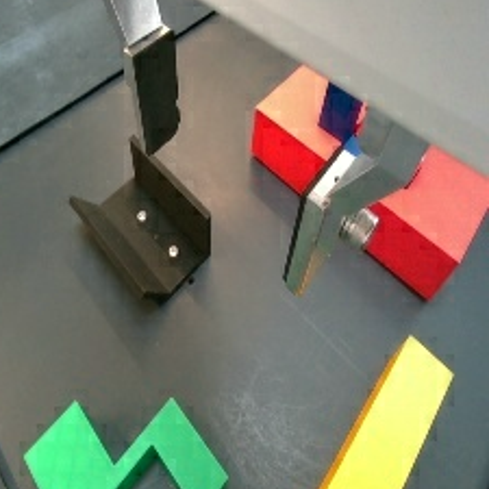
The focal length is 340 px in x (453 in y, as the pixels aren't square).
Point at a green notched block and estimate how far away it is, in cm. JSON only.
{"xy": [81, 485], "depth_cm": 23.5}
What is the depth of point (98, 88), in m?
0.486
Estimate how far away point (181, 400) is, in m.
0.292
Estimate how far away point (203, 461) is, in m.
0.243
